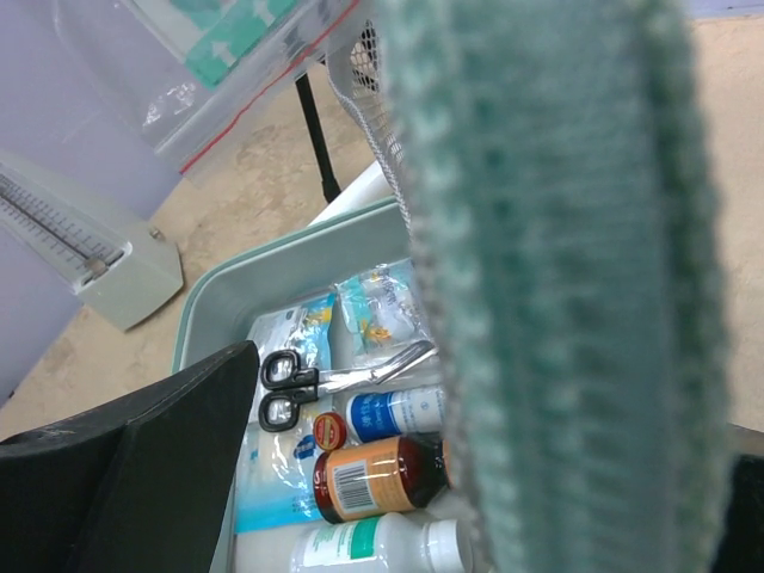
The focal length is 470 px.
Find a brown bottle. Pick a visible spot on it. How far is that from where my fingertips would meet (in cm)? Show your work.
Where the fingertips would meet: pixel (387, 350), depth: about 14.9 cm
Brown bottle: pixel (373, 476), depth: about 27.3 cm
Forward = object depth - fingertip depth = 27.3 - 14.9 = 12.4 cm
Right of the fingertips: about -0.9 cm
Down from the fingertips: about 8.9 cm
Distance = sqrt(forward^2 + right^2 + down^2) = sqrt(12.4^2 + (-0.9)^2 + 8.9^2) = 15.3 cm
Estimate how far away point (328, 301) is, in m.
0.39
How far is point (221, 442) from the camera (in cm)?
11.9
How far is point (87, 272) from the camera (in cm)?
48.0
